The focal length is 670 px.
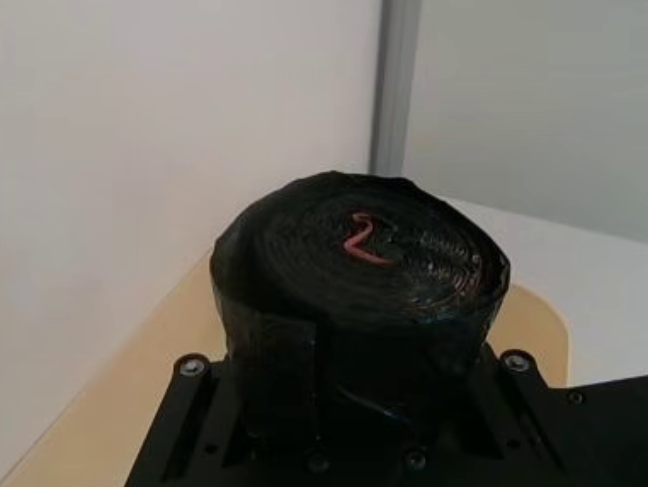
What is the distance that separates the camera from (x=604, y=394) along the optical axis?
175mm

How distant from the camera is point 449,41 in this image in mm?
719

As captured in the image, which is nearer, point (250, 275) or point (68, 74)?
point (250, 275)

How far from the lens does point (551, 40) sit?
0.685 meters

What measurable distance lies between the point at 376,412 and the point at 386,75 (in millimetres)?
674

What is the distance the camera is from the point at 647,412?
16.7cm

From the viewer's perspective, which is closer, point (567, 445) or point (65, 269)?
point (567, 445)

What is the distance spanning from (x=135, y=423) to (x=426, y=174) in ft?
1.629

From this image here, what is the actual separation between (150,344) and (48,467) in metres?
0.097

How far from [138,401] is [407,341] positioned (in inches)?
13.24

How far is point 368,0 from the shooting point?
675 mm

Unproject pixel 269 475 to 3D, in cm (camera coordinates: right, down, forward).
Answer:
(-1.0, 4.4, 12.7)

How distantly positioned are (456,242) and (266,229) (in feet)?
0.126

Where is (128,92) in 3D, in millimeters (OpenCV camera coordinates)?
(-98, -76, 336)

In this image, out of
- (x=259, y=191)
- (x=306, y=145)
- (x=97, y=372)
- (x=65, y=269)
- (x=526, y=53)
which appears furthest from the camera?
(x=526, y=53)

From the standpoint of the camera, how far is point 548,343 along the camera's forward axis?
0.409 m

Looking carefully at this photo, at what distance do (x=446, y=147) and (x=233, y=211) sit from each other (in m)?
0.366

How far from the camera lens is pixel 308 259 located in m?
0.127

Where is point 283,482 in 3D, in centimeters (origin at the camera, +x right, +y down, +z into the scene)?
(-0.8, 4.5, 12.5)

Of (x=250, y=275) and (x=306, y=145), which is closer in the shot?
(x=250, y=275)

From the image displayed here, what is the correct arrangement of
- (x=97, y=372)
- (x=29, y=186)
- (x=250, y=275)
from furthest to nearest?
1. (x=97, y=372)
2. (x=29, y=186)
3. (x=250, y=275)

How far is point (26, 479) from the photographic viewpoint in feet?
1.101

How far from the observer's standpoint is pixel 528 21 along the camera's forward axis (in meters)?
0.684
